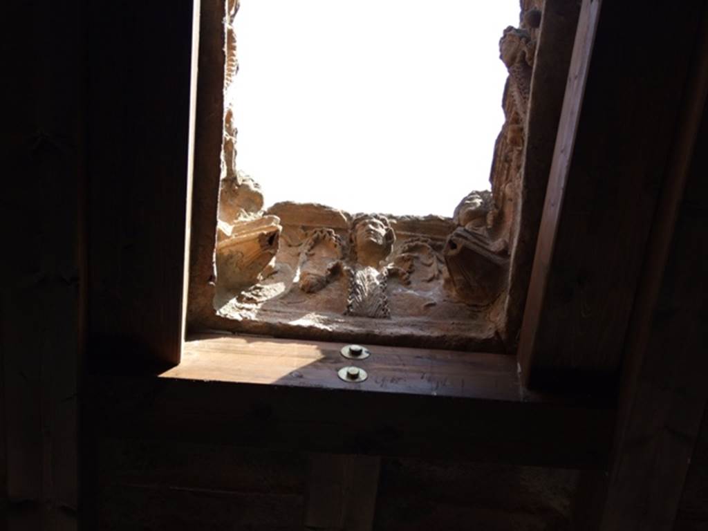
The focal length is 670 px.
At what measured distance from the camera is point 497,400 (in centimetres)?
158

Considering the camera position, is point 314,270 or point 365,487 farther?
point 314,270

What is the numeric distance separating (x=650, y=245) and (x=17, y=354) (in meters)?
1.40

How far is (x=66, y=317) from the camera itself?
1.45 meters

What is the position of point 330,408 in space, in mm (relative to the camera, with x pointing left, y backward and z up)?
(56, -1584, -337)

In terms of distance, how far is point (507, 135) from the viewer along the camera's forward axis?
72.3 inches

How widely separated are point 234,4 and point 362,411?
1.01 m

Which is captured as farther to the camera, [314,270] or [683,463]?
[314,270]

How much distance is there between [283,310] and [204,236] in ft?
1.15

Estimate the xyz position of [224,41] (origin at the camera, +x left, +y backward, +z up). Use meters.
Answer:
(0.30, -1.54, 0.51)

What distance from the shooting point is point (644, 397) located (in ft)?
4.92

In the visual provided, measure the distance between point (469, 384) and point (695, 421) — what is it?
1.65 feet

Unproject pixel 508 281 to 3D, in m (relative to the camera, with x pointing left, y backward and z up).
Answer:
(-0.41, -1.79, -0.04)

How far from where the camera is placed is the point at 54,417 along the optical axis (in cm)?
151

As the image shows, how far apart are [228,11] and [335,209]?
839mm

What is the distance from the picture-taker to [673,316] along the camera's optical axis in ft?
4.71

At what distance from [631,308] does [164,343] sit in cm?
108

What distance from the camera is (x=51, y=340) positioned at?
1.46 m

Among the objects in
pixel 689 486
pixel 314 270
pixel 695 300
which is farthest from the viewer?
pixel 314 270

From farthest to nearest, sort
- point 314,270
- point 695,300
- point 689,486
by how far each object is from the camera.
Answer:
point 314,270, point 689,486, point 695,300

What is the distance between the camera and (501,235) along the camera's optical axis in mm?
1956

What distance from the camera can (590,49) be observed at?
134cm

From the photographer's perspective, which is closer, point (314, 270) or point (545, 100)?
point (545, 100)
